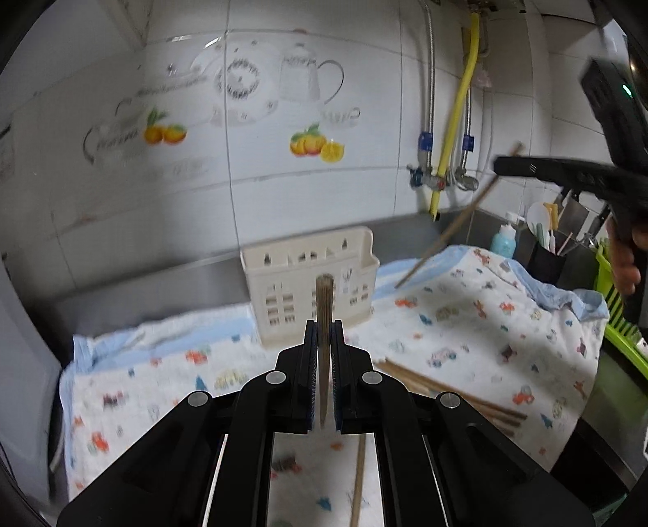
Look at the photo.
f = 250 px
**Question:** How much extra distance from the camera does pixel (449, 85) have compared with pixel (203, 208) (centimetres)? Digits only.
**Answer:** 7

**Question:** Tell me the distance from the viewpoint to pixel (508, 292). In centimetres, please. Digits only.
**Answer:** 47

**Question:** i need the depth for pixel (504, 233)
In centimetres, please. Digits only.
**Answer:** 52

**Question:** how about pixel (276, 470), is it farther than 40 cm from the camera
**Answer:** no

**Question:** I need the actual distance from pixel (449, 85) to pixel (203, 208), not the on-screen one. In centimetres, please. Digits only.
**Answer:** 59

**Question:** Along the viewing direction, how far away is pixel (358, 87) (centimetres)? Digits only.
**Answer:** 37

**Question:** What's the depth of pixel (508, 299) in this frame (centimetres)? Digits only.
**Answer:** 45

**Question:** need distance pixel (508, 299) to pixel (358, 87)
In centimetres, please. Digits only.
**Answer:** 53

